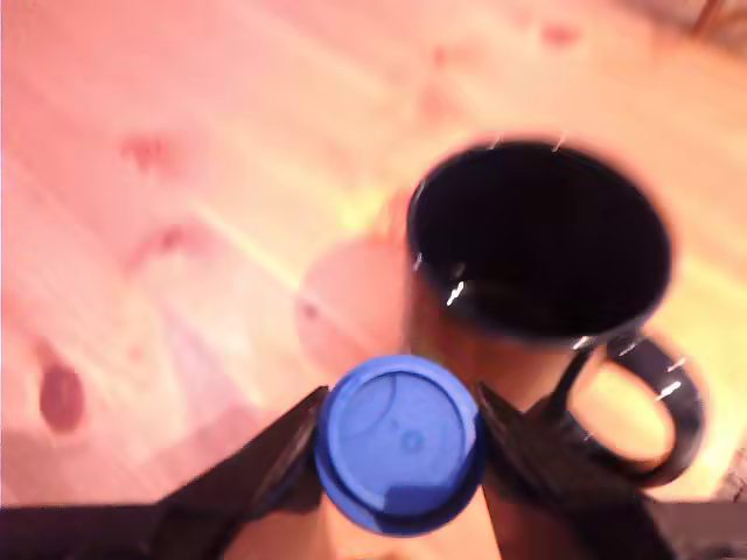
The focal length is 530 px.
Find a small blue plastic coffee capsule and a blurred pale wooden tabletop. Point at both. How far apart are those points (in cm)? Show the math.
Small blue plastic coffee capsule: at (399, 449), depth ≈ 10.5 cm
Blurred pale wooden tabletop: at (175, 175), depth ≈ 30.4 cm
Difference in the image plane ≈ 15.4 cm
Depth difference = 30.4 - 10.5 = 19.9 cm
Total distance = √(difference in the image plane² + depth difference²) = √(15.4² + 19.9²) = 25.2 cm
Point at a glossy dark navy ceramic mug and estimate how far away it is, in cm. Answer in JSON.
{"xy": [539, 233], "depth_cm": 21.6}
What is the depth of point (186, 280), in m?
0.267
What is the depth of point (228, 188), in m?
0.299
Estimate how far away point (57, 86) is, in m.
0.343
